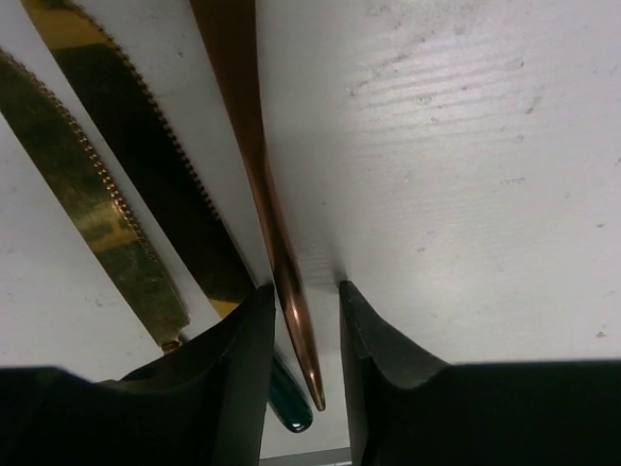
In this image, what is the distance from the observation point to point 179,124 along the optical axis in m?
0.107

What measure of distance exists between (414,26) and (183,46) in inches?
2.08

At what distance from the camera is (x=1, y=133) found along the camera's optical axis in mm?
106

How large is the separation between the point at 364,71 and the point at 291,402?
0.148 meters

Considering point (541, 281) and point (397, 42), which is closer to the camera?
point (397, 42)

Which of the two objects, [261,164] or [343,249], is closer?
[261,164]

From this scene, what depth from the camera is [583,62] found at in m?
0.103

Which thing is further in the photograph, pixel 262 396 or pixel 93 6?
pixel 262 396

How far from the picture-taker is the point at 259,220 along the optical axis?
0.420 ft

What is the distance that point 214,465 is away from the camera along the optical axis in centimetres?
6.7

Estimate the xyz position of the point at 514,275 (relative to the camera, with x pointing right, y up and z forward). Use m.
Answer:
(0.076, -0.016, 0.154)

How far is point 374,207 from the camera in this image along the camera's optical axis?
129 millimetres

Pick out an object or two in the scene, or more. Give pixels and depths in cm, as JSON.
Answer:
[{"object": "gold knife", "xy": [64, 180], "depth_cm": 11.4}, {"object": "dark-bladed knife", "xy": [140, 158], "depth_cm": 11.2}]

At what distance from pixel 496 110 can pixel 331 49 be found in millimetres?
47

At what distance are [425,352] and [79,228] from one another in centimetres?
10.3

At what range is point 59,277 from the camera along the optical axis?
0.457 feet

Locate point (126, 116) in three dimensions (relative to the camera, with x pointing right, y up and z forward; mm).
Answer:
(-45, 29, 104)

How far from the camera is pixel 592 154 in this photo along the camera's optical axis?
12.1 centimetres
